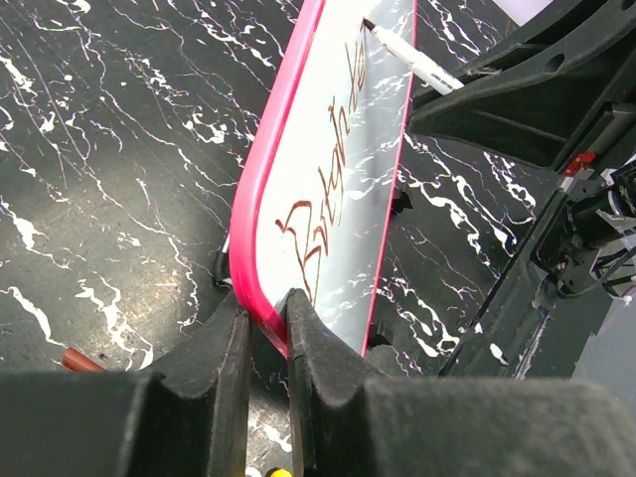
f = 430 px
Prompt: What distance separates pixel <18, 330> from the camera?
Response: 29.2 cm or so.

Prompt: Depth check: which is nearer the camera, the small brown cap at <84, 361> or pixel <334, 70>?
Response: Looks like pixel <334, 70>.

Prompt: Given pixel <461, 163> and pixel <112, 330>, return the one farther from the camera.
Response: Pixel <461, 163> lies farther out.

